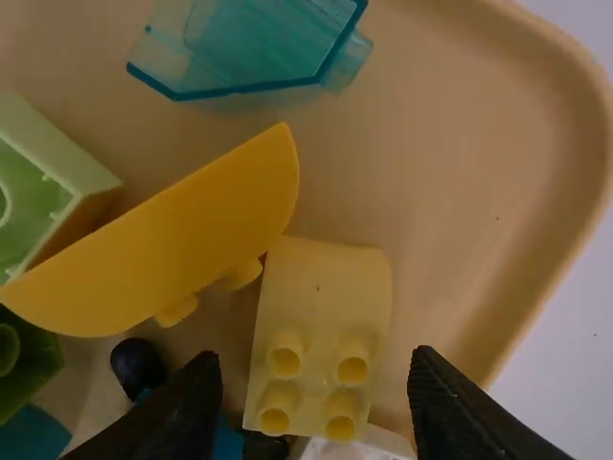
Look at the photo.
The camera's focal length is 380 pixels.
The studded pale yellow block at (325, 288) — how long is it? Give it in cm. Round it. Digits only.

5

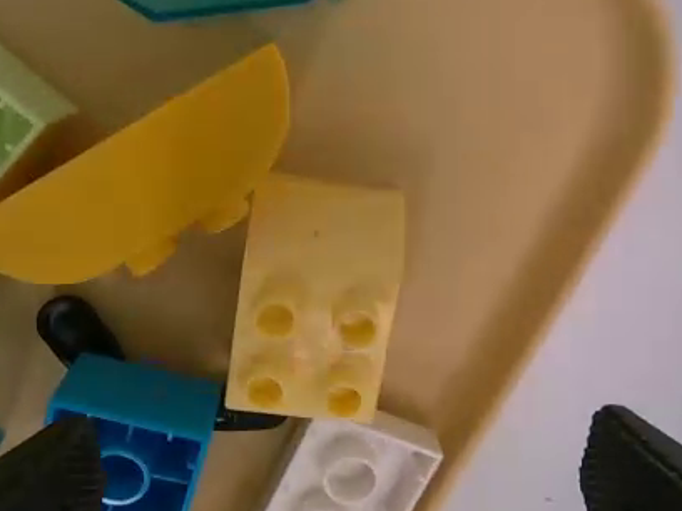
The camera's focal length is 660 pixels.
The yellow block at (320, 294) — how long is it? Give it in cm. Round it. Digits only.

5

